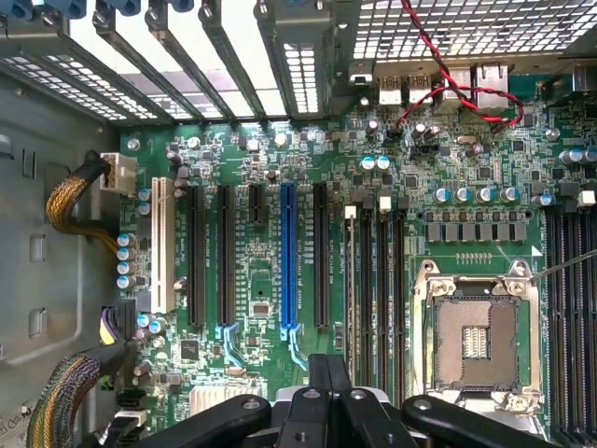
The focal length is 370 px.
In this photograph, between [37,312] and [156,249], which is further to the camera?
[156,249]

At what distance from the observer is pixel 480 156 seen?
23.0 cm

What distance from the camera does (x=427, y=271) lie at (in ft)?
0.755

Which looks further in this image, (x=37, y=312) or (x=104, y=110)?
(x=104, y=110)

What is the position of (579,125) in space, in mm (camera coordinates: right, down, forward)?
(175, -64, 225)

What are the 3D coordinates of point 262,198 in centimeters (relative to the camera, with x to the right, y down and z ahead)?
(-2.2, -1.9, 23.3)

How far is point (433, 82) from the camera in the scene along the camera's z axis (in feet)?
0.731

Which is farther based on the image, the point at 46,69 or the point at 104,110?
the point at 104,110

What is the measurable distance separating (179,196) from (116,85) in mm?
73

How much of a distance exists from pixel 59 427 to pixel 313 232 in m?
0.161

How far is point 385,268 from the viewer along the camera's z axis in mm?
229

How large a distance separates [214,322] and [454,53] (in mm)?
213

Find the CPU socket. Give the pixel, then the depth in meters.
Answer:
(476, 341), 0.227 meters

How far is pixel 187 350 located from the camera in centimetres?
24.1

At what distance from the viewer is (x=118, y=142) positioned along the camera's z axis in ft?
0.824

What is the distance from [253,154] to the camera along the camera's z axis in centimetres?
24.2

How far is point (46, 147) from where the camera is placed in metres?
0.193

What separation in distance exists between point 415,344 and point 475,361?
0.037 metres
